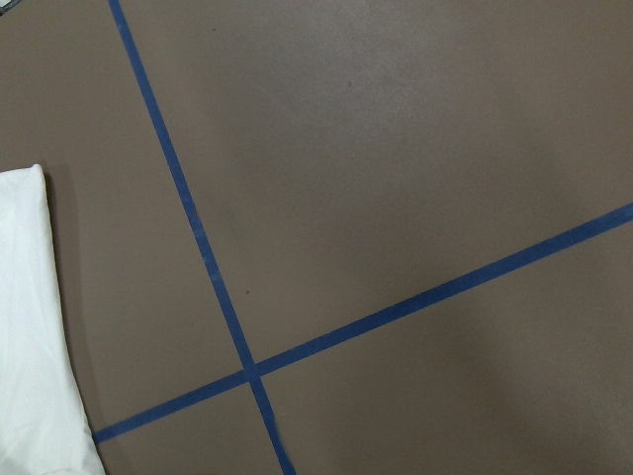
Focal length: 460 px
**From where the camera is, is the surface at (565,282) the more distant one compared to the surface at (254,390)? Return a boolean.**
false

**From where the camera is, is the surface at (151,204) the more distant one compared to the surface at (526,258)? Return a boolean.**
true

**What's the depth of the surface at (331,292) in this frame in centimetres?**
33.4 centimetres

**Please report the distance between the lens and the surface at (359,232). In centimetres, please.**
33.2 centimetres

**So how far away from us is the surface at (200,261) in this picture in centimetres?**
36.4 centimetres

